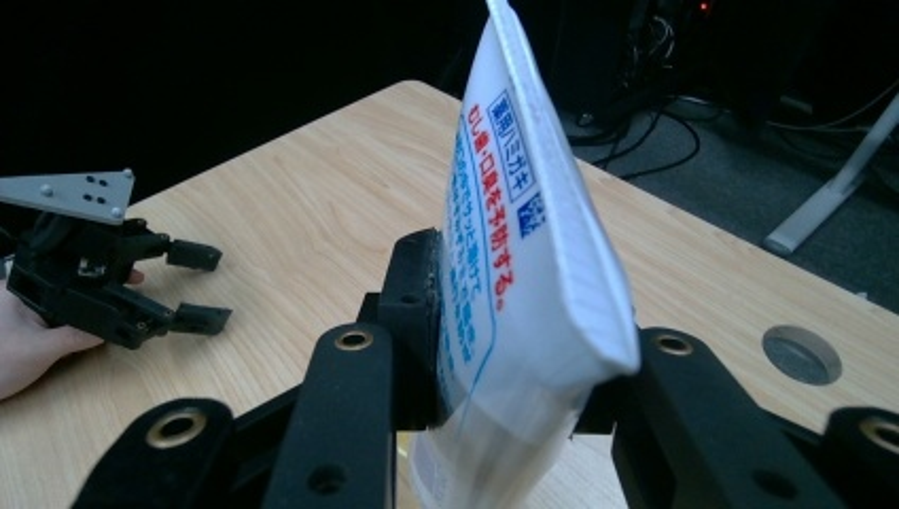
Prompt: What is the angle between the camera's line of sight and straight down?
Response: 43°.

